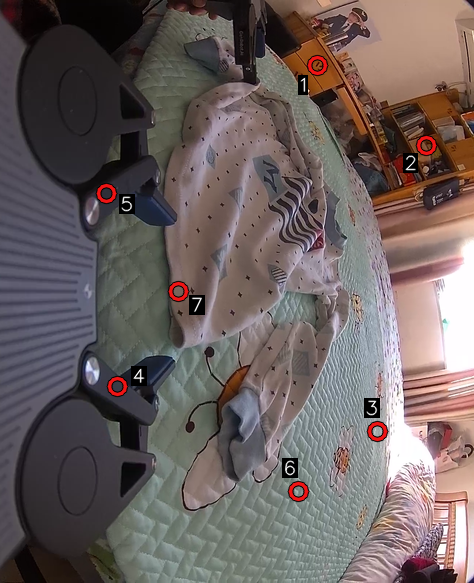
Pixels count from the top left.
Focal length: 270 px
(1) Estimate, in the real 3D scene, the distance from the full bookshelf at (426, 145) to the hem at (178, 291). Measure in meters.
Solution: 2.767
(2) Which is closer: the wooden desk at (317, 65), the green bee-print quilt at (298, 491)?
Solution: green bee-print quilt
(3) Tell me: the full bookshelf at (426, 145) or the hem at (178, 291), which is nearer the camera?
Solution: hem
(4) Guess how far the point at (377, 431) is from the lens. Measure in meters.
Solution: 0.650
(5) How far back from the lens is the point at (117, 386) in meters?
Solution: 0.067
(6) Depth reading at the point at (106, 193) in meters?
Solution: 0.061
